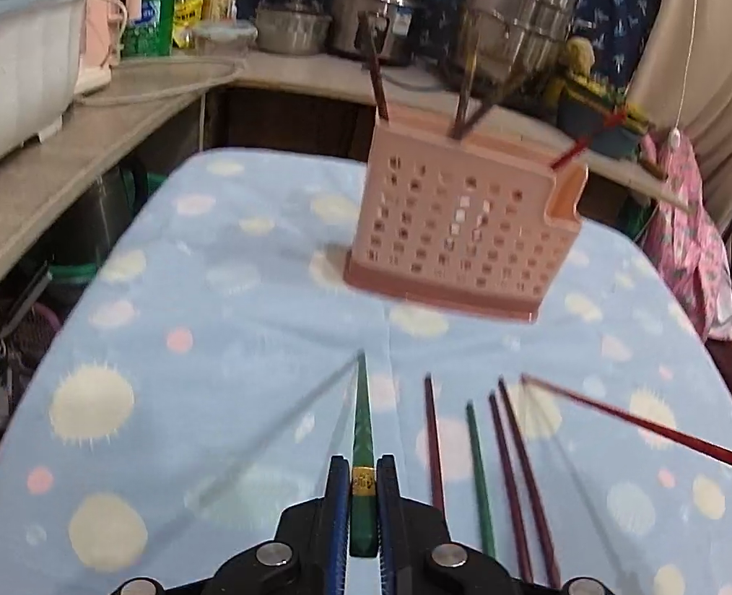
The camera depth at the surface at 45,438 is 21.7 cm.
The surface at 603,19 has a depth from the camera of 102.6 cm.
The distance from the camera to the surface at 278,504 is 22.7 cm.
From where the picture was taken, the surface at 676,533 is about 24.4 cm away.
Relative to the surface at 480,340, the surface at 728,210 is further back by 76.9 cm.
The real-world distance between the surface at 728,210 and the surface at 278,504 is approximately 163.3 cm.
Measured point to point, the surface at 603,19 and the surface at 676,533 are 139.6 cm apart.
A straight line from the surface at 476,342 to the surface at 45,438 would be 33.0 cm long.
